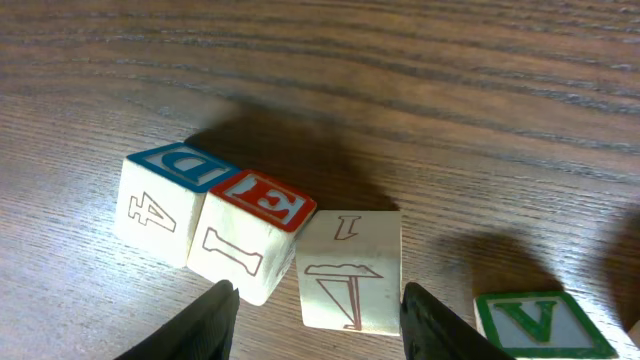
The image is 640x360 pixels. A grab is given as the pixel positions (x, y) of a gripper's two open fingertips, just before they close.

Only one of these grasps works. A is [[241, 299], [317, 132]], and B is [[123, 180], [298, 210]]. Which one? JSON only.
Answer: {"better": "A", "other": "finger_hits_object"}

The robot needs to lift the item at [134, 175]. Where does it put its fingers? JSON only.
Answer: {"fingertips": [[228, 288], [272, 118]]}

